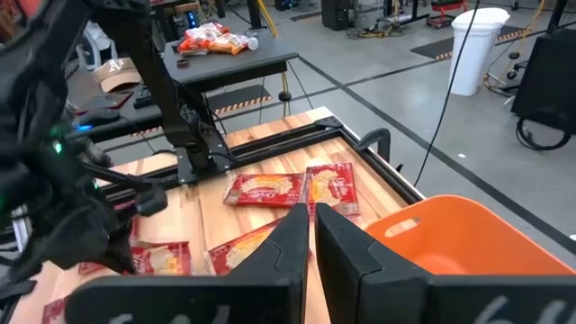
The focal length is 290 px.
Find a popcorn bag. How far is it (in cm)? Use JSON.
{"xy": [266, 190], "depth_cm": 63.7}
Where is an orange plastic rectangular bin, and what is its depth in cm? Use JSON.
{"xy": [463, 242], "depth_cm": 41.6}
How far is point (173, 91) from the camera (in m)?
0.576
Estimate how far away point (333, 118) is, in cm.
83.1
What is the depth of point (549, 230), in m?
1.423
